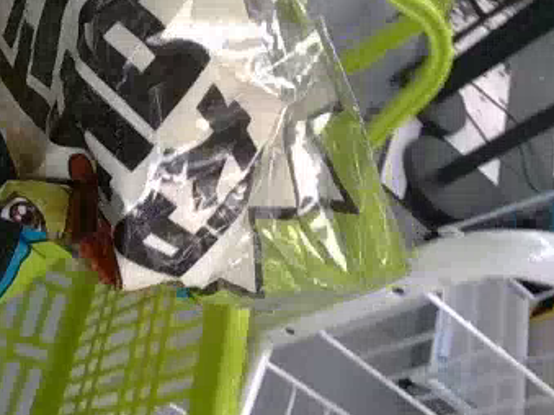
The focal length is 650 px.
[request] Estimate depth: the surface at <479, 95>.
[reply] 263.3 cm
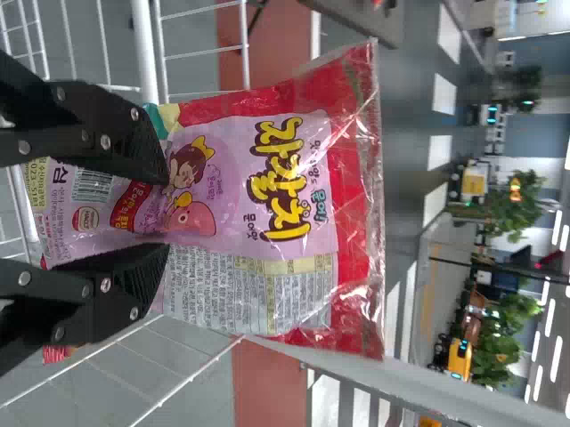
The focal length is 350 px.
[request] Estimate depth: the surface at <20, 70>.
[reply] 10.6 cm
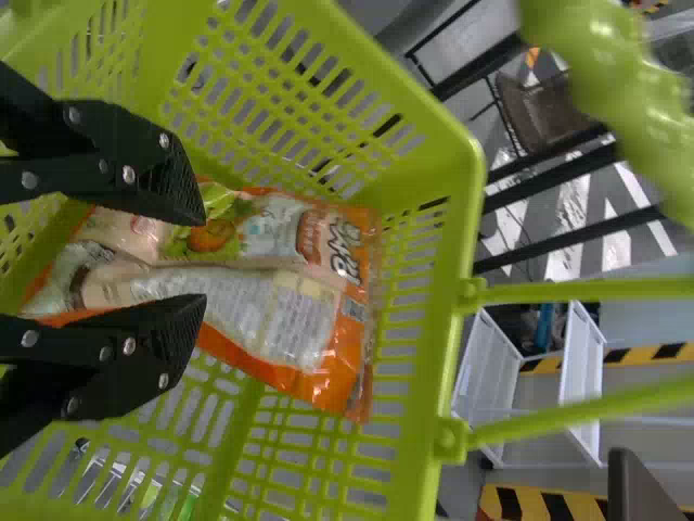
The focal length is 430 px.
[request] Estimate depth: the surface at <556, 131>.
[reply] 207.5 cm
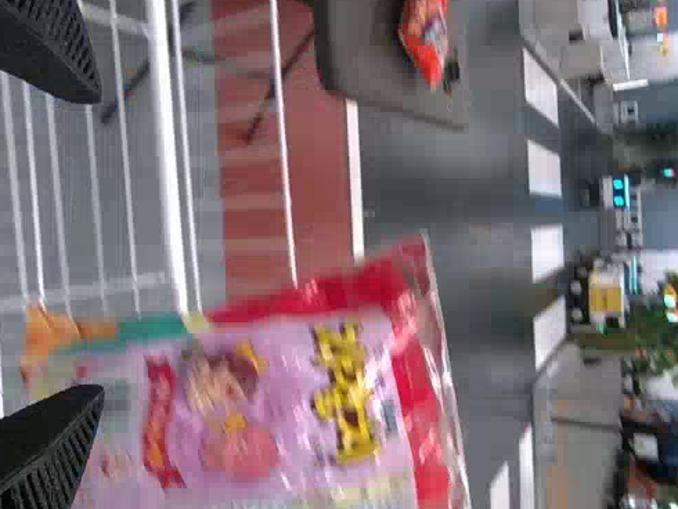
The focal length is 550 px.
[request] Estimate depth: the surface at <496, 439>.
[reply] 437.2 cm
